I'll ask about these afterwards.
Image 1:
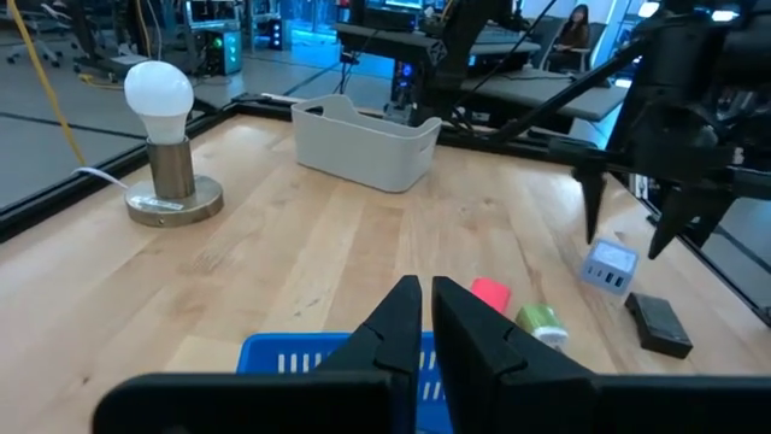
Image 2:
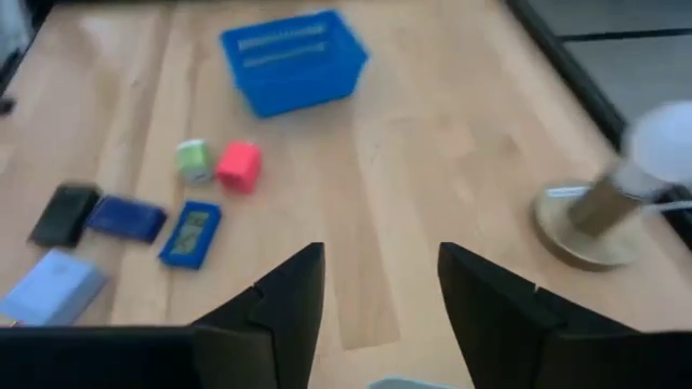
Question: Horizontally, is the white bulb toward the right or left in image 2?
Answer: right

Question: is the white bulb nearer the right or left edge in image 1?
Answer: left

